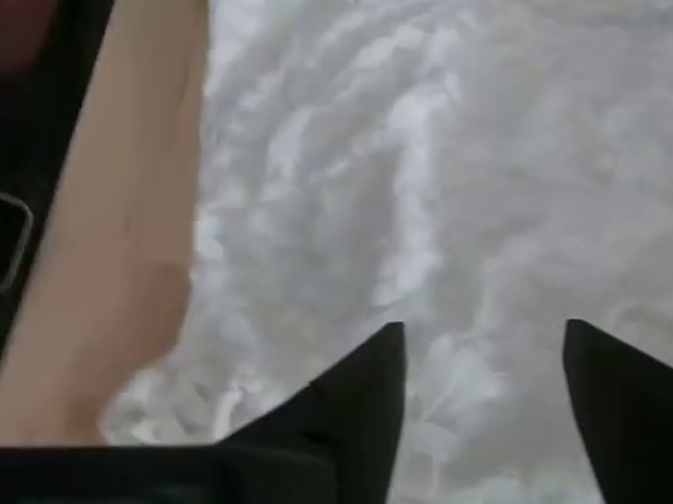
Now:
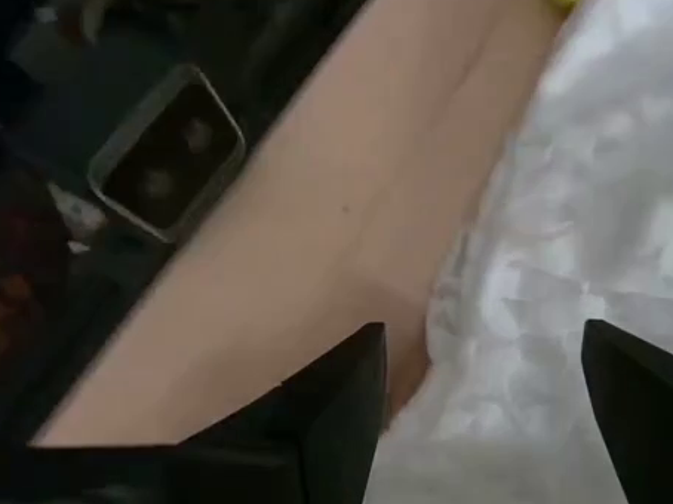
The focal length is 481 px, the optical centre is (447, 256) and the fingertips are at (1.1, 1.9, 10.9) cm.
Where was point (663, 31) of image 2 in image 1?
[267, 28]
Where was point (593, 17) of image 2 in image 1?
[217, 22]
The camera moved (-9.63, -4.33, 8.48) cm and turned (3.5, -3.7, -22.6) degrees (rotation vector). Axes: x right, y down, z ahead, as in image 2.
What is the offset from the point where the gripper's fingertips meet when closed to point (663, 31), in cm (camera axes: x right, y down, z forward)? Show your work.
In image 1: (267, 28)
Lens distortion: small
Without the rotation = (267, 28) rotated by (-3.5, 3.7, 22.6) degrees = (396, 23)
Shift in x = 396 - 663 = -267 px
Pixels from centre = 396 - 447 = -51 px
Depth = (focal length · move right - pixels from centre · move ahead) / shift = (481 · (-9.63) - (-51) · 8.48) / (-267) = (-4632.03 - (-432.48)) / (-267) = -4199.55 / (-267) = 15.7 cm
Right of the camera = (x - centre x) · depth / focal length = (663 - 447) · 15.7 / 481 = 7.1 cm
Down from the camera = (y - centre y) · depth / focal length = (31 - 256) · 15.7 / 481 = -7.3 cm
Offset = (right, down, depth) - fingertips = (7.1, -7.3, 15.7) - (1.1, 1.9, 10.9) = (6.0, -9.2, 4.8) cm
If I closed now, would that point be between the fingertips? no
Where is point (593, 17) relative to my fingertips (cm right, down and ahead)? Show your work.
In image 1: (217, 22)
Lens distortion: small
Without the rotation = (217, 22) rotated by (-3.5, 3.7, 22.6) degrees = (355, 1)
Shift in x = 355 - 593 = -238 px
Pixels from centre = 355 - 447 = -92 px
Depth = (focal length · move right - pixels from centre · move ahead) / shift = (481 · (-9.63) - (-92) · 8.48) / (-238) = (-4632.03 - (-780.16)) / (-238) = -3851.87 / (-238) = 16.2 cm
Right of the camera = (x - centre x) · depth / focal length = (593 - 447) · 16.2 / 481 = 4.9 cm
Down from the camera = (y - centre y) · depth / focal length = (17 - 256) · 16.2 / 481 = -8.0 cm
Offset = (right, down, depth) - fingertips = (4.9, -8.0, 16.2) - (1.1, 1.9, 10.9) = (3.8, -9.9, 5.3) cm
If I closed now, would that point be between the fingertips? no
